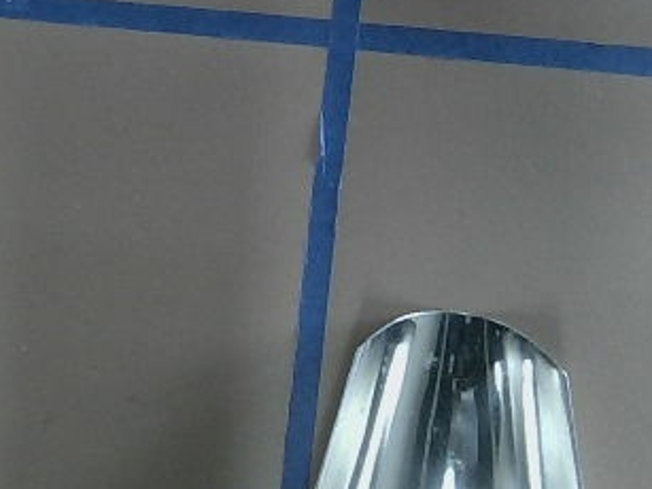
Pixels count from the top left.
**Can you tell how far the spot at pixel <232, 483> is from the camera, in centimetres? Number only.**
35.6

**The spot at pixel <283, 143>: less than 60 cm from camera? (Y/N)**
Y

**From the camera, how far is the spot at pixel <149, 368>, in centimetres? Number only.**
35.6

